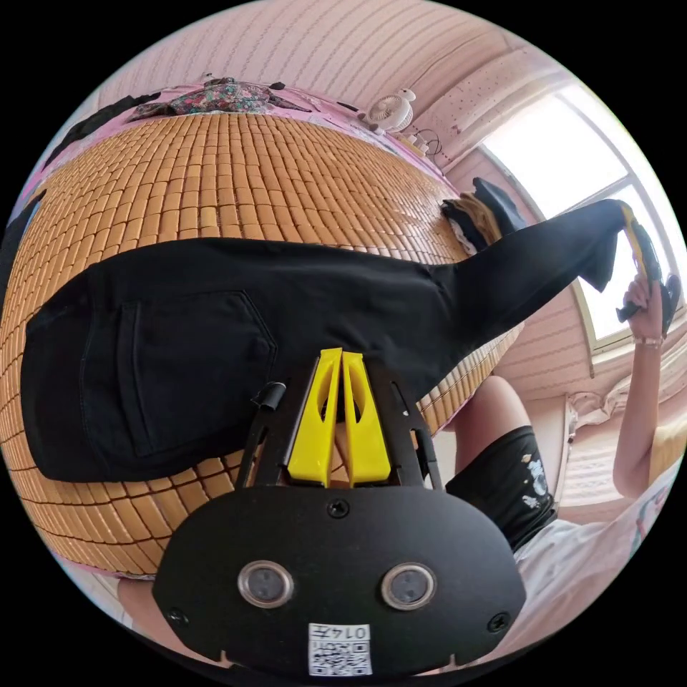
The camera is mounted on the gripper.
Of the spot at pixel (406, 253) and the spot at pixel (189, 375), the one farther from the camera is the spot at pixel (406, 253).
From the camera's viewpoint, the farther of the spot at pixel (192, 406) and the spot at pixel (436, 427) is the spot at pixel (436, 427).
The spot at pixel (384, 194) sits 37.6 cm from the camera.
